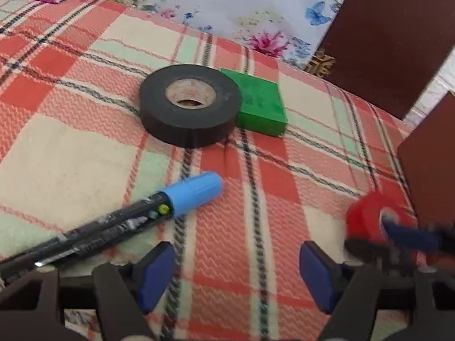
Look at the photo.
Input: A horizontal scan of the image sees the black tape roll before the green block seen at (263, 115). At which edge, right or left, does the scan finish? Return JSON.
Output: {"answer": "right"}
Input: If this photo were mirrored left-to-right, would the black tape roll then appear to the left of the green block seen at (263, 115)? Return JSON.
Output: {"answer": "no"}
